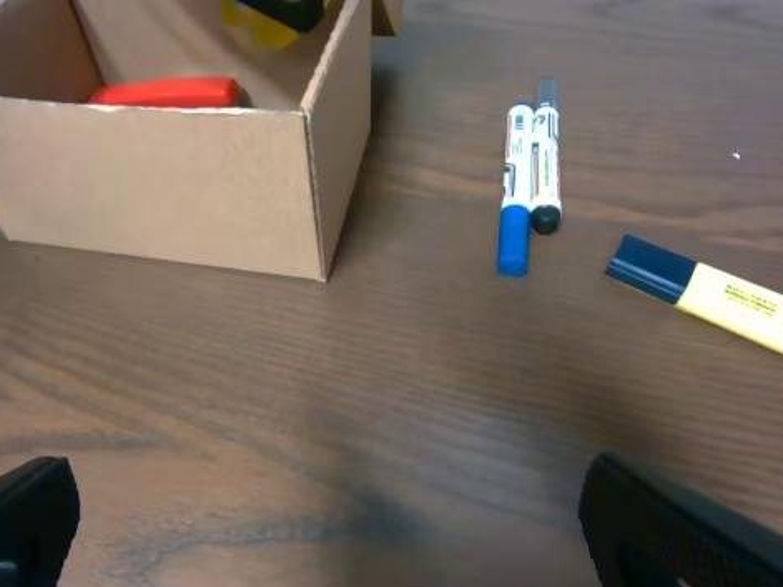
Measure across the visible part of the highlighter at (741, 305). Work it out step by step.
Real size ≈ 2.3 cm
Edges: (731, 330), (752, 282)
Size in the image = √((752 - 731)² + (330 - 282)²) = 52 px
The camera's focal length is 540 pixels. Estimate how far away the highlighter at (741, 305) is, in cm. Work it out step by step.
Distance = focal length · real size / size in the image = 540 · 2.3 / 52 = 23.9 cm
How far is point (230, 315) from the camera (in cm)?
26.8
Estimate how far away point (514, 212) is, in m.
0.28
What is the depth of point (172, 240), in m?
0.28
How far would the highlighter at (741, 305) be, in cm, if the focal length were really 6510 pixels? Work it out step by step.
Distance = focal length · real size / size in the image = 6510 · 2.3 / 52 = 287.9 cm
